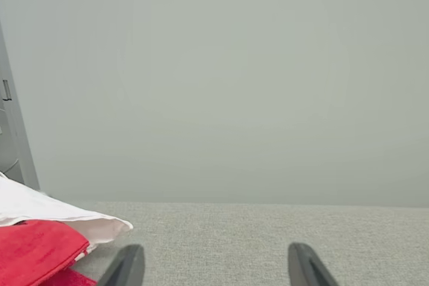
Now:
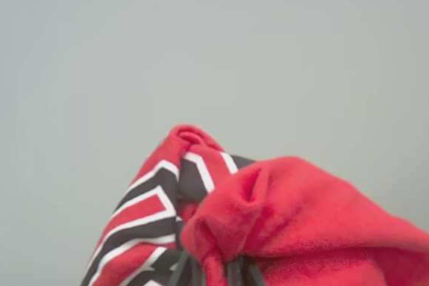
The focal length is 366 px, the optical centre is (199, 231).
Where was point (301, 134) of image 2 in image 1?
[400, 45]
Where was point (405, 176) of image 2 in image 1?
out of view
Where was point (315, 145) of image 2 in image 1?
[411, 63]
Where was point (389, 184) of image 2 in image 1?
out of view
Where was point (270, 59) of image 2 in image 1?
out of view
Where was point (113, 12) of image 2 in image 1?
out of view
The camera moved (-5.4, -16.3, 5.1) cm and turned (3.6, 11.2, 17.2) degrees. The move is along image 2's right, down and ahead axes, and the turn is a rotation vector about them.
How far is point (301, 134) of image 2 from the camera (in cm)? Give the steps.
In image 1: (400, 45)
Lens distortion: too large to triangulate
Estimated depth ≈ 56.5 cm
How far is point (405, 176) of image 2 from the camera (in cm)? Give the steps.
In image 1: out of view, so can't triangulate
Estimated depth ≈ 66.8 cm
